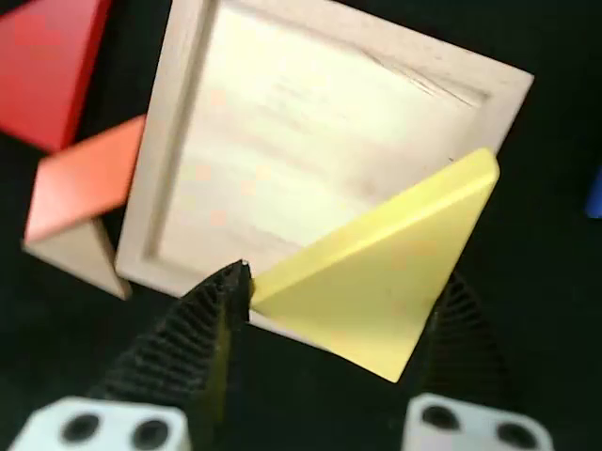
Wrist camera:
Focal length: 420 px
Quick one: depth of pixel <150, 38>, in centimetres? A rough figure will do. 16 centimetres
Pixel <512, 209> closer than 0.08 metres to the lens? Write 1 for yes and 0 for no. 0
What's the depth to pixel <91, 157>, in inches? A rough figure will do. 7 inches
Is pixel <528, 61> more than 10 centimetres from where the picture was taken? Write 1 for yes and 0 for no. 1
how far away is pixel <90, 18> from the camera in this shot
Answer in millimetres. 157 millimetres
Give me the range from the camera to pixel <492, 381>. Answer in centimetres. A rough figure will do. 8 centimetres
